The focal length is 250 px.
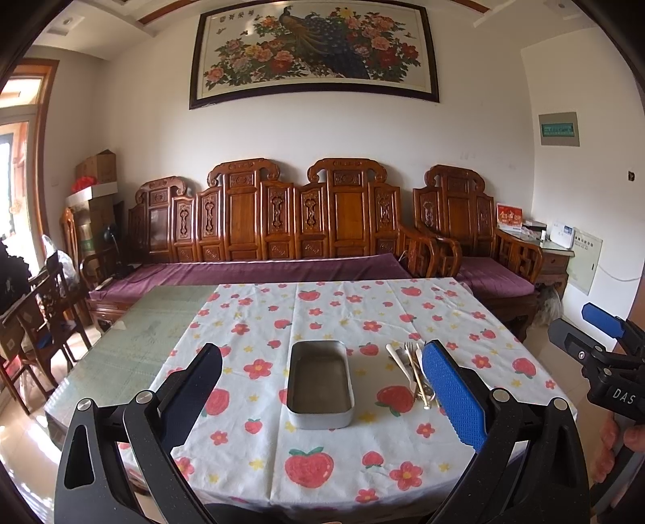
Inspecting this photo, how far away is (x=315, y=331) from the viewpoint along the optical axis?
2.252 ft

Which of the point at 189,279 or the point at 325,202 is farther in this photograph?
the point at 325,202

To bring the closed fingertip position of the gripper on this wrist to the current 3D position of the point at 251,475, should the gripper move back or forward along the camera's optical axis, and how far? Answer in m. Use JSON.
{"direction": "forward", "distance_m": 0.164}

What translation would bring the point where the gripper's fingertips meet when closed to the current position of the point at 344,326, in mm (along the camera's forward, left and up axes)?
(576, -67, -116)

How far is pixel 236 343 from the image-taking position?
632 mm

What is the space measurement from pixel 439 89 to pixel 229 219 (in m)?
1.821

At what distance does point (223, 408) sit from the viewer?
1.402 ft

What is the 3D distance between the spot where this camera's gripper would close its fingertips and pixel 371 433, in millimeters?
367

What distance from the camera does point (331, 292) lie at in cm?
90.6

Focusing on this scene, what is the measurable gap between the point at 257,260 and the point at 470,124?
1.881 m

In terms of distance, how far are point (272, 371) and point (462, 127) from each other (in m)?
1.965

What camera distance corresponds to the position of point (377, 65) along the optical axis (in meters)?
1.238

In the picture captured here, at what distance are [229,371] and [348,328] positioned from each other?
34.7cm

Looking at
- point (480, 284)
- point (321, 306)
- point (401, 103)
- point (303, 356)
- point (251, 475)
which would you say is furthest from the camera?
point (401, 103)

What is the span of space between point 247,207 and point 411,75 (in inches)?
59.97

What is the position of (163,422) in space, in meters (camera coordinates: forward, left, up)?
(0.058, 0.052, -0.049)

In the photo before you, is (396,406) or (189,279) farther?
(189,279)

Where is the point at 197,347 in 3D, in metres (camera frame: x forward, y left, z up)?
(0.607, 0.345, -0.204)

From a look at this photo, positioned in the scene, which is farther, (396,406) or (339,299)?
(339,299)

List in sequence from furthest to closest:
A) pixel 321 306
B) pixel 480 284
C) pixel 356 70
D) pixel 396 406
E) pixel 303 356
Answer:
pixel 356 70 → pixel 480 284 → pixel 321 306 → pixel 303 356 → pixel 396 406

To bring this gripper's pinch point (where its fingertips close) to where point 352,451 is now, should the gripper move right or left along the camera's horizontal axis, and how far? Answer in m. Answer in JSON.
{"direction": "right", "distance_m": 0.053}

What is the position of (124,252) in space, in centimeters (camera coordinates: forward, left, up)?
(152.3, 158.4, 17.8)

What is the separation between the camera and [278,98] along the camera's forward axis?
4.449ft

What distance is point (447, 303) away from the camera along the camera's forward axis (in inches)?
31.53

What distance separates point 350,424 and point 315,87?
178.9 cm

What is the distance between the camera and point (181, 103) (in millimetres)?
1313

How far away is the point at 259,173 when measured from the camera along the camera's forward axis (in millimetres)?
1510
